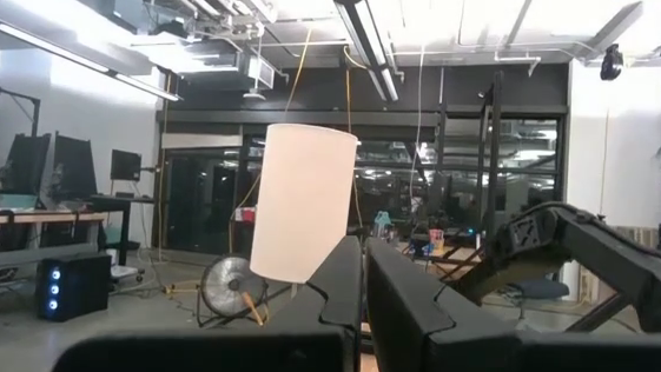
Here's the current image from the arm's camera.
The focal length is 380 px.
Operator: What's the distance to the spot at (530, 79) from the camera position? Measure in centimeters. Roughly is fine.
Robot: 427 centimeters or so.
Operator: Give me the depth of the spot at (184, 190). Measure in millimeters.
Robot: Roughly 5042 millimeters.
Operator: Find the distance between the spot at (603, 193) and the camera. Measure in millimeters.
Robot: 3780 millimeters, roughly.
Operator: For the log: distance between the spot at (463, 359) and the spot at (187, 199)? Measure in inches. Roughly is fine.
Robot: roughly 210 inches
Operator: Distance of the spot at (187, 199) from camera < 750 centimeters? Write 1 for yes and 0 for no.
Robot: 1
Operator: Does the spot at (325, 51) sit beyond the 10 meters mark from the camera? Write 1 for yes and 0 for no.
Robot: 0
